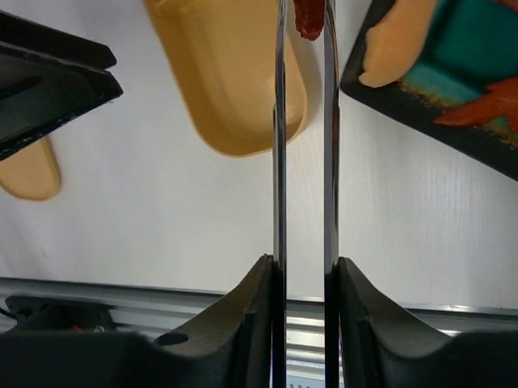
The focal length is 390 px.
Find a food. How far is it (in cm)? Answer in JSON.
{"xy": [396, 41], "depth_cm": 25.5}
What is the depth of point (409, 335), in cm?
7.5
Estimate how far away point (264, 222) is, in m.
0.385
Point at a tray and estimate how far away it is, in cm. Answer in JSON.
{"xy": [481, 44], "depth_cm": 25.5}
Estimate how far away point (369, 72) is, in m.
0.269
